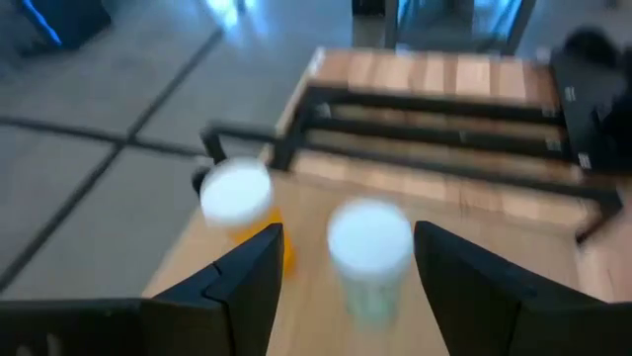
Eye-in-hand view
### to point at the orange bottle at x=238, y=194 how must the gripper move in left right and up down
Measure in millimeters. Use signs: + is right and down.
(-38, -13)

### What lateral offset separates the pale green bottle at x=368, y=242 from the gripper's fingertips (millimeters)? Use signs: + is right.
5

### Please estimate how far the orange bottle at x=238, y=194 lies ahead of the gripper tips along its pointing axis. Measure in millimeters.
6

